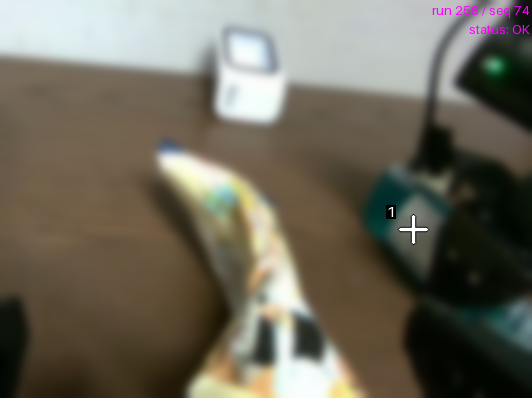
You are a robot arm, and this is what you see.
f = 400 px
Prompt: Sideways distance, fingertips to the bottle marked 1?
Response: right by 16.6 cm

